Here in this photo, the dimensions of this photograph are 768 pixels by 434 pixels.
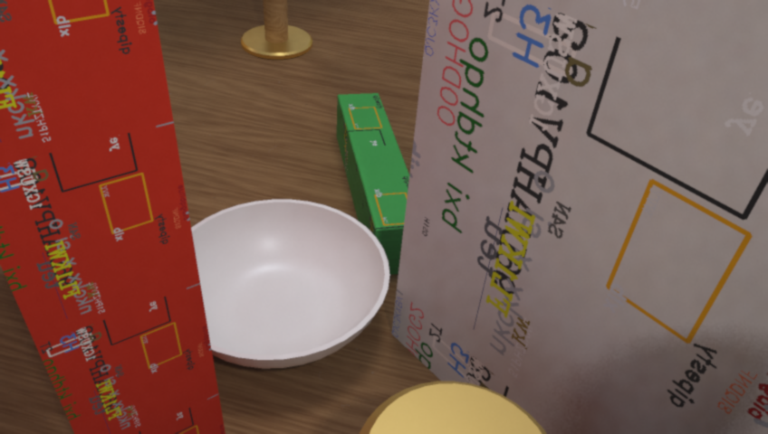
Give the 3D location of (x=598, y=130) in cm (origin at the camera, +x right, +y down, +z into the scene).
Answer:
(7.5, -3.0, 22.4)

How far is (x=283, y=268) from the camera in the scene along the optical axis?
43.0 centimetres

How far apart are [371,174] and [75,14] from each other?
0.301m

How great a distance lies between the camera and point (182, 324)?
24.7cm

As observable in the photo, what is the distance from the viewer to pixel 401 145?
565mm

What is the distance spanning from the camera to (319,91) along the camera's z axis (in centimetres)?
62.9

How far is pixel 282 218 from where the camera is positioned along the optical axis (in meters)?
0.433

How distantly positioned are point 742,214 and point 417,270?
18.0 centimetres

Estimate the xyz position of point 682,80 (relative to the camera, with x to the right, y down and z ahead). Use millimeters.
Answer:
(91, -41, 194)

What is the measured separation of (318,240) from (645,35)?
27.6 cm

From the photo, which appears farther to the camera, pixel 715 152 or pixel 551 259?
pixel 551 259

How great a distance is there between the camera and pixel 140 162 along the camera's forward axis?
197 mm

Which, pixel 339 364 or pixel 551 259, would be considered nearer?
pixel 551 259

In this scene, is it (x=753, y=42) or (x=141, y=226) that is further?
(x=141, y=226)

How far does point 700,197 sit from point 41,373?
34.6cm

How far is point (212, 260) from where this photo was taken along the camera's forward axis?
0.412 meters

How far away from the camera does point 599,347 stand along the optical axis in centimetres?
26.4
